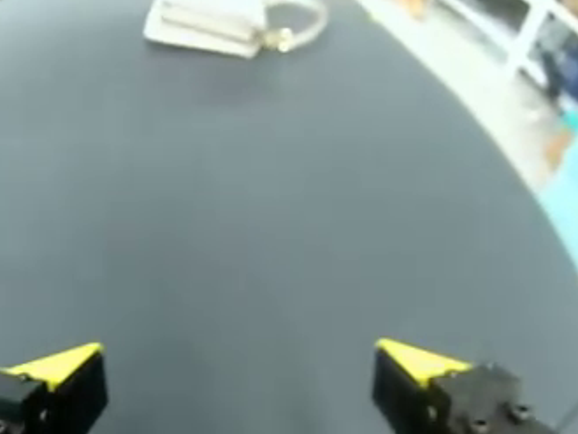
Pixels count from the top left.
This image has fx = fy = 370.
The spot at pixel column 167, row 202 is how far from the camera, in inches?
11 inches
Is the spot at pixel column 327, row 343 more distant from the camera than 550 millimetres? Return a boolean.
false
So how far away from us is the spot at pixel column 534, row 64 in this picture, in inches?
97 inches
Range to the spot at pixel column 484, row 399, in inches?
3 inches
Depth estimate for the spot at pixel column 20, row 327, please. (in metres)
0.20 metres
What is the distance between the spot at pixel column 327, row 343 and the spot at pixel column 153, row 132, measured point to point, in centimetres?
24 centimetres
